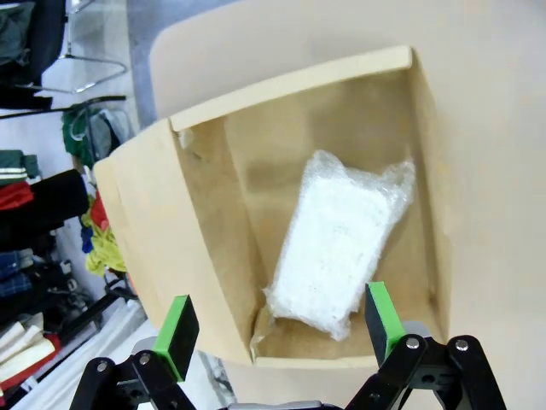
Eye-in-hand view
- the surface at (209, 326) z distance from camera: 29.0 centimeters.
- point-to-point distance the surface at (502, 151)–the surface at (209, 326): 32.8 centimeters.
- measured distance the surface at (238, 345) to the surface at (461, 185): 25.9 centimeters.
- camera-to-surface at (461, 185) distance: 25.1 centimeters.
